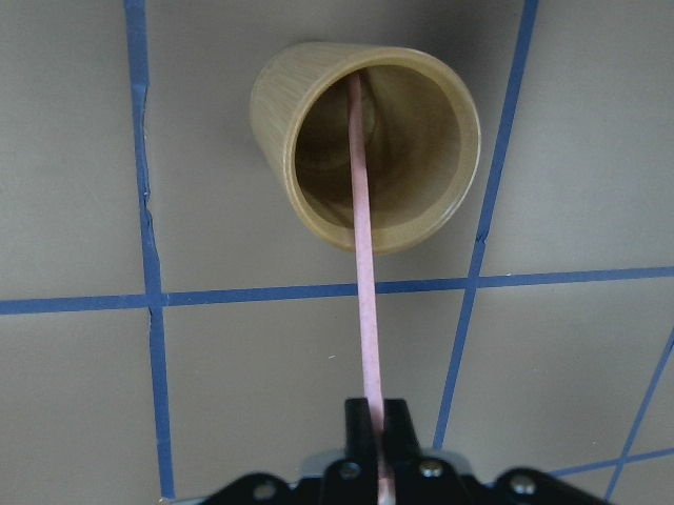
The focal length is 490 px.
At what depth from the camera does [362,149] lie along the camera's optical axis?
0.191 m

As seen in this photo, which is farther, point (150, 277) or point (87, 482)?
point (87, 482)

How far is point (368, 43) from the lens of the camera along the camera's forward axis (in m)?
0.296

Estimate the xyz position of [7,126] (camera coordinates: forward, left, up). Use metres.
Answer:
(0.264, 0.179, 0.068)

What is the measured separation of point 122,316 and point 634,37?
39.9 cm

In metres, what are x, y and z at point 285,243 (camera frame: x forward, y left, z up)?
(0.334, 0.036, 0.006)

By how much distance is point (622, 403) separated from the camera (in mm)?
502

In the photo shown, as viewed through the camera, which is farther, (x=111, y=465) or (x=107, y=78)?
(x=111, y=465)

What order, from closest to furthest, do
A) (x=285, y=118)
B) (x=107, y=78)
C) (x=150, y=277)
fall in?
(x=285, y=118) < (x=107, y=78) < (x=150, y=277)

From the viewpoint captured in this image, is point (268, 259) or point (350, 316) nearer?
point (268, 259)

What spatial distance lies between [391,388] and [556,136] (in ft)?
0.775

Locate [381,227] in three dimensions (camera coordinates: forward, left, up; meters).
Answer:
(0.217, -0.019, 0.011)

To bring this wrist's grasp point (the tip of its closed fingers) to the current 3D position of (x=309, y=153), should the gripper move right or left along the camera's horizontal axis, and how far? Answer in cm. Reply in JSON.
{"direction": "left", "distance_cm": 3.0}

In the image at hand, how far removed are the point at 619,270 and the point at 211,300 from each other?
0.345 meters

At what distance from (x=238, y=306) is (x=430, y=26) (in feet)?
0.728

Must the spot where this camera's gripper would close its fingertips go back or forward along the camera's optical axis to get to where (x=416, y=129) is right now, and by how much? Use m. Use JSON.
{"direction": "forward", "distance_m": 0.082}

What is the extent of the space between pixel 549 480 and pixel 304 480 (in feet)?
0.182

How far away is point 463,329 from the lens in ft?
1.333

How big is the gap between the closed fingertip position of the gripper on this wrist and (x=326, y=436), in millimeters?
273

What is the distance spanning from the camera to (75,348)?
325 mm

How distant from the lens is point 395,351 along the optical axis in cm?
39.7

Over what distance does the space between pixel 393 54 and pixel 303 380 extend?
0.273m

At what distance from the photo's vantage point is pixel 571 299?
42.4cm

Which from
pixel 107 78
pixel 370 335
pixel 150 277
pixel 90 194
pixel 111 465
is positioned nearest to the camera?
pixel 370 335

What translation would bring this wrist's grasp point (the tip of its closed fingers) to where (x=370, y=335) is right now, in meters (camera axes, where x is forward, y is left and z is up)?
(0.006, 0.001, 0.030)

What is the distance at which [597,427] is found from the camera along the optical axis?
1.665 ft

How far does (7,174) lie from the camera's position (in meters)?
0.273
